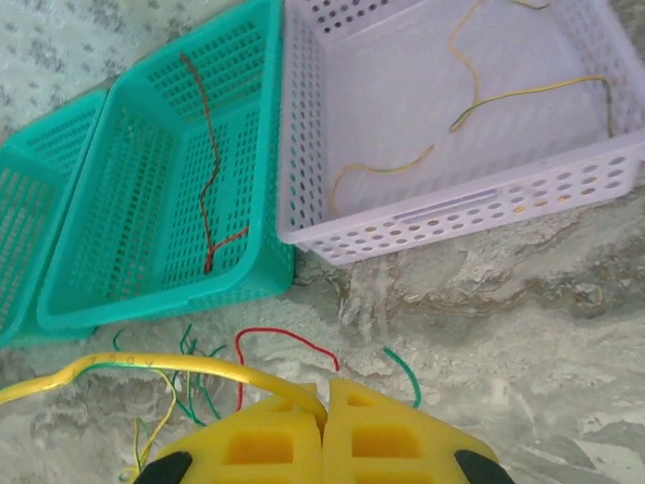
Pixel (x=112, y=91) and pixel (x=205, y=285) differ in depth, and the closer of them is pixel (x=205, y=285).
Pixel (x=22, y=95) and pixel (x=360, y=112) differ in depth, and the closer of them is pixel (x=360, y=112).
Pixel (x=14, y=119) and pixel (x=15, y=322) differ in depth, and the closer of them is pixel (x=15, y=322).
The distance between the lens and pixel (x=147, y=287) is 19 in.
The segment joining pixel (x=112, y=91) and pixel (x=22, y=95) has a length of 7 in.
